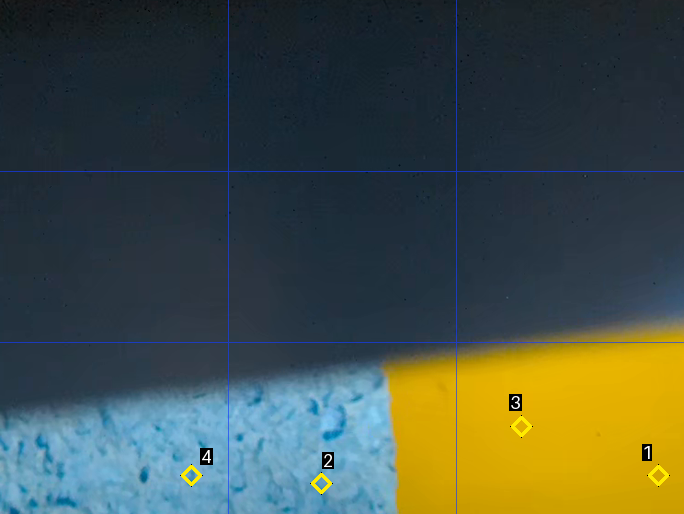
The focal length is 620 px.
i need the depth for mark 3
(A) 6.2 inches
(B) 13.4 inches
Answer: A
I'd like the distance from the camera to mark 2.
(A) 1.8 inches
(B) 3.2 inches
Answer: B
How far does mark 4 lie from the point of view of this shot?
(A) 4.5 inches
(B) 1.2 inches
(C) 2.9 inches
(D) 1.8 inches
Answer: C
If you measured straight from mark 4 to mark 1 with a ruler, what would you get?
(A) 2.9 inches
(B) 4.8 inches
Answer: B
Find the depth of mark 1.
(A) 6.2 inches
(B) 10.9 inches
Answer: A
